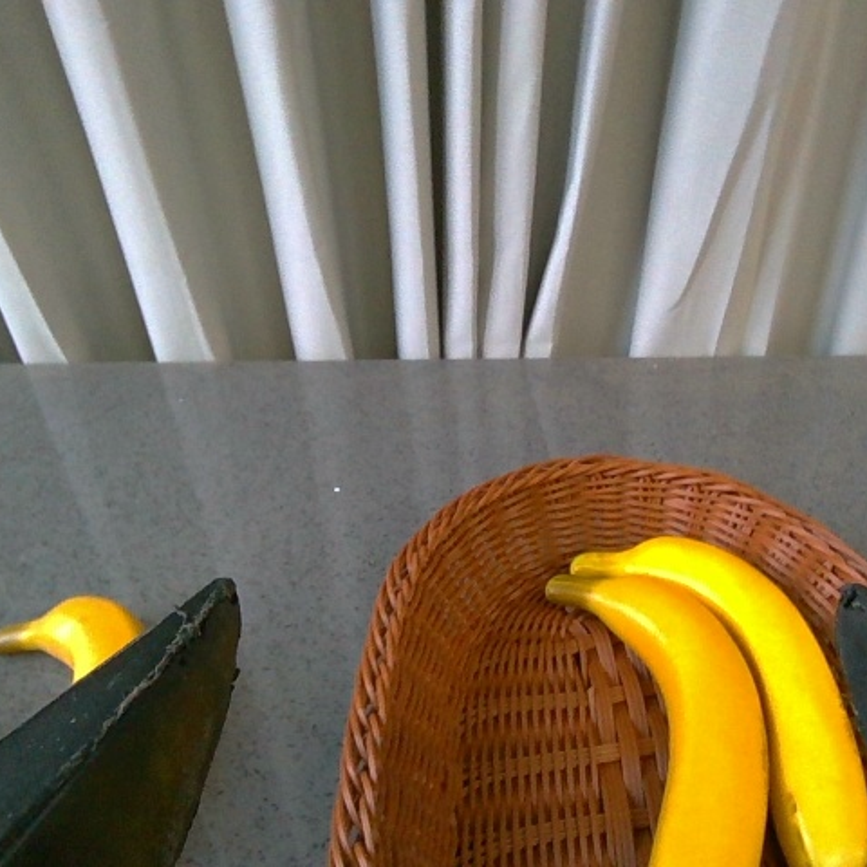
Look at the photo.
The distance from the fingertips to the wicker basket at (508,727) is 0.258 metres.
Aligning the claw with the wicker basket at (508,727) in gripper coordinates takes 0.005 metres to the right and 0.212 metres down.
